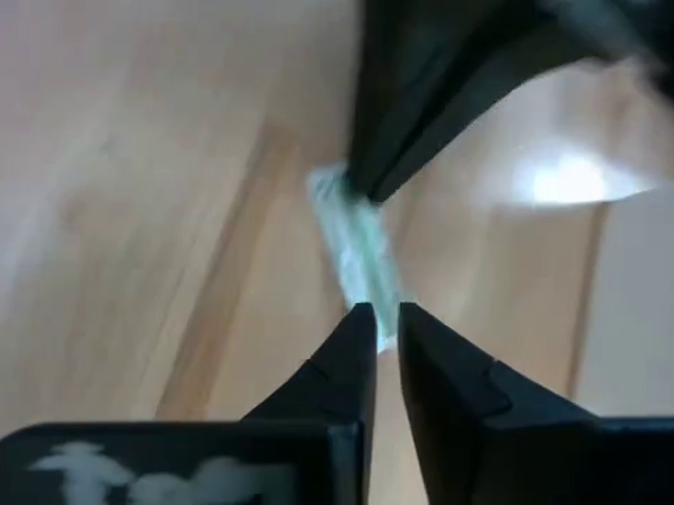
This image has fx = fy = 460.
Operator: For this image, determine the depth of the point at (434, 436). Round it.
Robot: Maybe 3 inches.
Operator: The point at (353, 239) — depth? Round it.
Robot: The point at (353, 239) sits about 6 inches away.
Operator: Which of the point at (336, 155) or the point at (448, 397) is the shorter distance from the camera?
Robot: The point at (448, 397) is closest.
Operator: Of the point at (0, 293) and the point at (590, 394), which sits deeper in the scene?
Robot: The point at (590, 394) is further away.
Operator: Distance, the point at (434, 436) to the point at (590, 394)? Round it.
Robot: Around 6 inches.
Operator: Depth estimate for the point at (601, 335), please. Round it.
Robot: Roughly 7 inches from the viewpoint.
